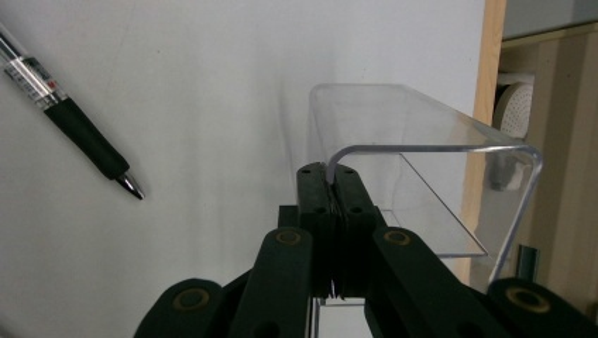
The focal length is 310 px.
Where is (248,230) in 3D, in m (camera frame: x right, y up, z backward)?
(-0.031, -0.039, -0.195)

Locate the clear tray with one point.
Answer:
(423,151)

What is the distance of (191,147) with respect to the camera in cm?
16.7

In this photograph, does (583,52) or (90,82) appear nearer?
(90,82)

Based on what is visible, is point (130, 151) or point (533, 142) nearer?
point (130, 151)

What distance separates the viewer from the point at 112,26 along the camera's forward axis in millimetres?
140

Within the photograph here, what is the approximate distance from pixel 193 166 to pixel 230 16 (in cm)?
8.7

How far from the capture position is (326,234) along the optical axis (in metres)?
0.081

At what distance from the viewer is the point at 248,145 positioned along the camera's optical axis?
0.614 feet

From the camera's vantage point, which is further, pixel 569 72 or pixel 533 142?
pixel 533 142

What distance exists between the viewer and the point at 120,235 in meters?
0.153

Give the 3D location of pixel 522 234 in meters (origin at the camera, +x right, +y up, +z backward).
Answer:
(0.878, -0.259, -1.192)

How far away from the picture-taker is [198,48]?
163 millimetres

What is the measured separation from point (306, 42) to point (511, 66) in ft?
5.726

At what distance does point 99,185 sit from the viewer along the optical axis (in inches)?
5.71

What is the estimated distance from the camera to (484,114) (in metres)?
0.395

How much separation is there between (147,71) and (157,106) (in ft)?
0.057

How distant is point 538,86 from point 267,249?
1442 millimetres
